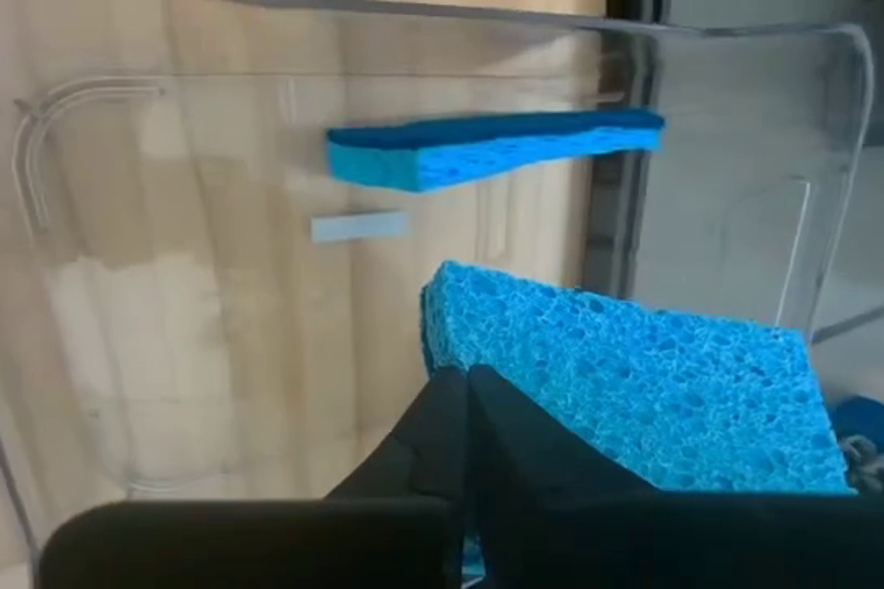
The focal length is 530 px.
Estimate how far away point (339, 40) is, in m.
0.187
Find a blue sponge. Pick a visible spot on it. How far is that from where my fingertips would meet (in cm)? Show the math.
Where the fingertips would meet: at (464, 390), depth ≈ 10.9 cm
Blue sponge: at (681, 390), depth ≈ 11.5 cm
Ahead = object depth − fingertip depth = 11.5 − 10.9 = 0.6 cm
Right of the fingertips ≈ 4.8 cm
Down from the fingertips ≈ 0.1 cm
Straight-line distance = √(ahead² + right² + down²) = √(0.6² + 4.8² + 0.1²) = 4.8 cm
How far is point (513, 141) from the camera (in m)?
0.161
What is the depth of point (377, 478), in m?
0.062
